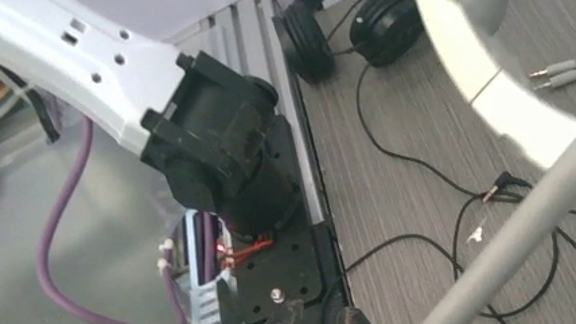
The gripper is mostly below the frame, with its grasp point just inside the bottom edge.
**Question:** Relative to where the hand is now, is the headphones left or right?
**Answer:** right

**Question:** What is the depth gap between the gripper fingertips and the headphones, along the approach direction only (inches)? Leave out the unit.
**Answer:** 13.9

